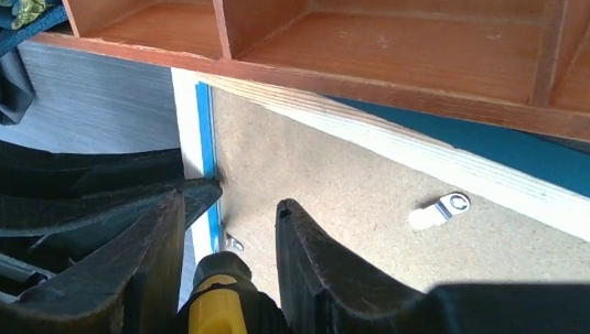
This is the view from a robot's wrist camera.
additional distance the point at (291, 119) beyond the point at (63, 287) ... 124 mm.
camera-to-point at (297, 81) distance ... 134 mm.
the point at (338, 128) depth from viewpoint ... 187 mm.
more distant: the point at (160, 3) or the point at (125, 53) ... The point at (160, 3).
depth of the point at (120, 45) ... 173 mm.
